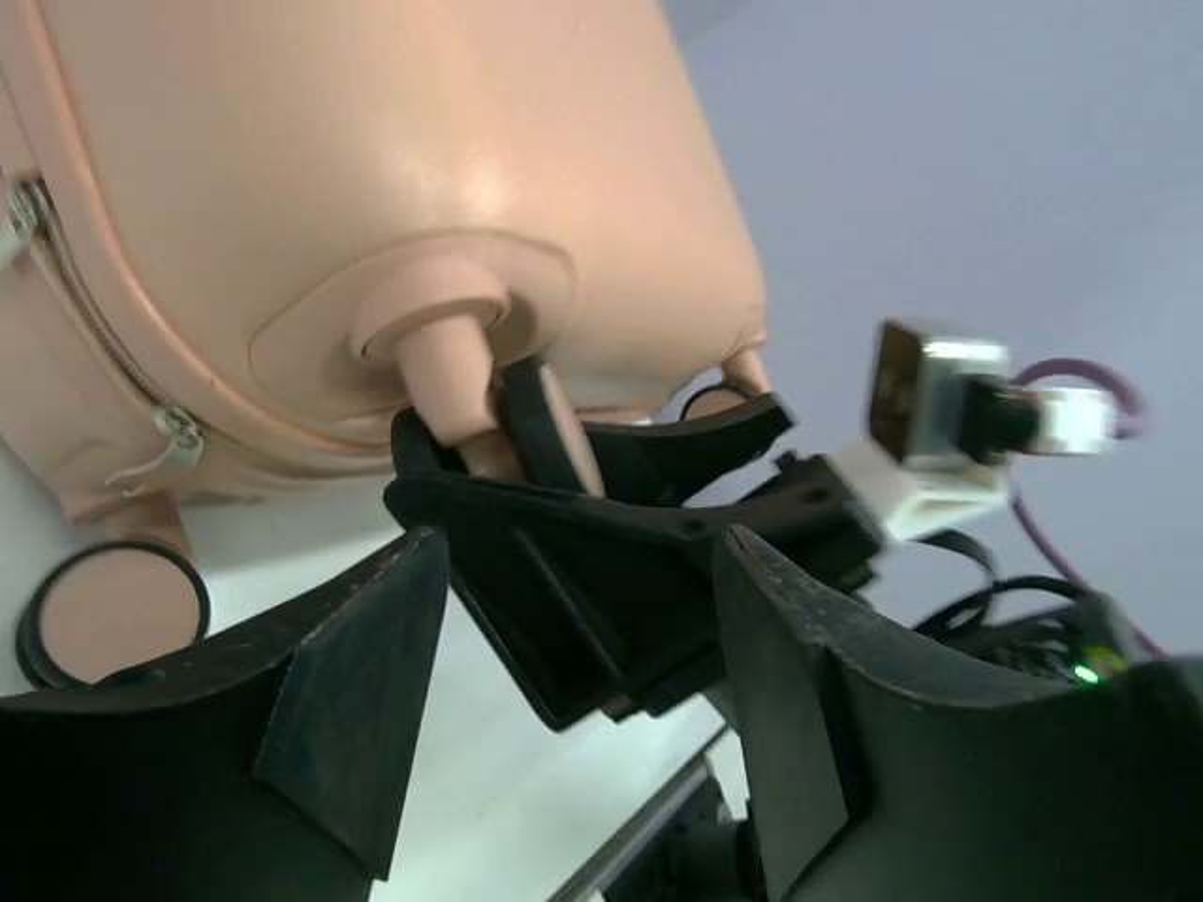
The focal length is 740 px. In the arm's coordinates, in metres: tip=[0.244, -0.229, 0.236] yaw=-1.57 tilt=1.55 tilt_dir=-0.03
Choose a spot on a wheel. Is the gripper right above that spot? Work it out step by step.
Wheel: at (123, 602)
Going straight down, the gripper lands at: (54, 725)
Gap right in the picture: about 0.004 m
Gap up in the picture: about 0.048 m
Picture right, in the arm's axes = (cos(yaw), sin(yaw)) = (cos(-1.57), sin(-1.57)) = (0.001, -1.000)
Picture up, in the arm's axes = (-sin(yaw), cos(yaw)) = (1.000, 0.001)
Move = gap right * picture right + gap up * picture up = 0.004 * (0.001, -1.000) + 0.048 * (1.000, 0.001) = (0.048, -0.004) m
New position = tip + move = (0.244, -0.229) + (0.048, -0.004) = (0.292, -0.233) m
Length of the move = sqrt(0.048^2 + (-0.004)^2) = 0.048 m
Lined up (within 0.02 m)? 0.048 >= 0.02, so no
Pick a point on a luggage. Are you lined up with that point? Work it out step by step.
Luggage: at (297, 217)
Going straight down, the gripper lands at: (54, 725)
Gap right in the picture: about -0.055 m (measured in the arm's xy plane; from this camera angle, the point appears right of the landing spot)
Gap up in the picture: about 0.088 m
Picture right, in the arm's axes = (cos(yaw), sin(yaw)) = (cos(-1.57), sin(-1.57)) = (0.001, -1.000)
Picture up, in the arm's axes = (-sin(yaw), cos(yaw)) = (1.000, 0.001)
Move = gap right * picture right + gap up * picture up = -0.055 * (0.001, -1.000) + 0.088 * (1.000, 0.001) = (0.088, 0.055) m
New position = tip + move = (0.244, -0.229) + (0.088, 0.055) = (0.332, -0.174) m
Length of the move = sqrt(0.088^2 + 0.055^2) = 0.104 m
Lined up (within 0.02 m)? 0.104 >= 0.02, so no
